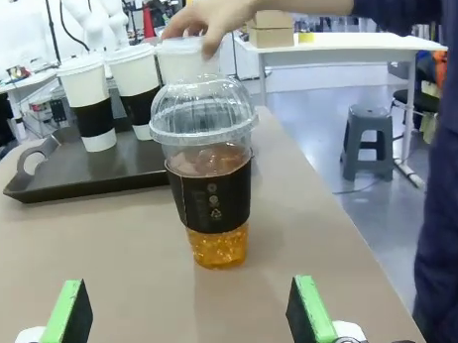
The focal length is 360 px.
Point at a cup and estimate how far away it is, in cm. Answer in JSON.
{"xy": [81, 75], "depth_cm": 56.0}
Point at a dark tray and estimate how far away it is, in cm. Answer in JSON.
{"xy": [68, 172], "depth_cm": 58.5}
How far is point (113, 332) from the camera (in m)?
0.287
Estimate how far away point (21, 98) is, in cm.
223.5
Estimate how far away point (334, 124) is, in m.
2.982
